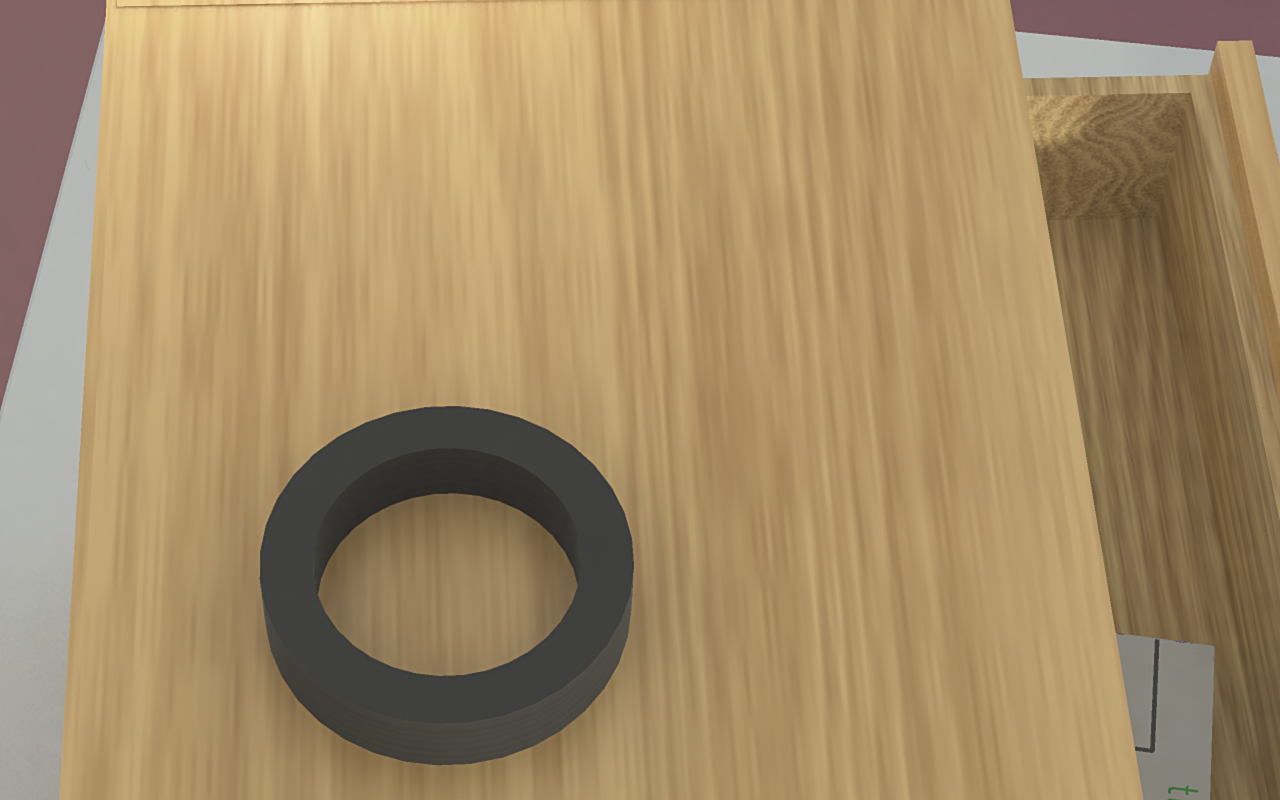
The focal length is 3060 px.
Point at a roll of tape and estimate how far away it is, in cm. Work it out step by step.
Pixel: (449, 703)
Opposite edges: (260, 585), (632, 585)
Size in the image = 632 - 260 = 372 px
Real size ≈ 10.5 cm
Depth = focal length * real size / size in the image = 3060 * 10.5 / 372 = 86.4 cm
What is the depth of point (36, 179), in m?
2.35
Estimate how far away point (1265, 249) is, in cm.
99.4
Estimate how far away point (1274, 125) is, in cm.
143.8
